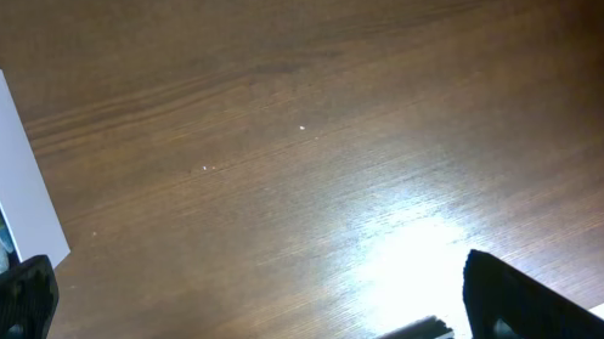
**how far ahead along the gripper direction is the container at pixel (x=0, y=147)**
Estimated 0.22 m.

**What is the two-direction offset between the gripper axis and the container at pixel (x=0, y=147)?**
Shift 0.20 m to the left and 0.07 m down.

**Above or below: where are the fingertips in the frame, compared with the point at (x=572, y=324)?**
In the frame, the fingertips are above the point at (x=572, y=324).

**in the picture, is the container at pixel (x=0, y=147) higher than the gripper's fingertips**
Yes.

